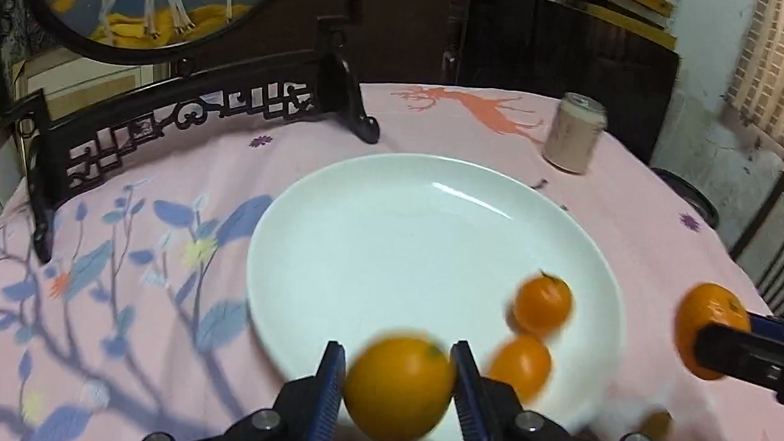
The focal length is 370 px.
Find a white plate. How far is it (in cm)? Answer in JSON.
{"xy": [387, 241], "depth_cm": 28.1}
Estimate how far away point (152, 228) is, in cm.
26.1
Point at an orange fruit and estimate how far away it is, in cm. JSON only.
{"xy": [396, 394], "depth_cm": 10.2}
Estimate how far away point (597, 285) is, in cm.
25.0
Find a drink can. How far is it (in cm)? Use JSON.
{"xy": [577, 127], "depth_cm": 38.1}
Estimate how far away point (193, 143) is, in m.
0.366
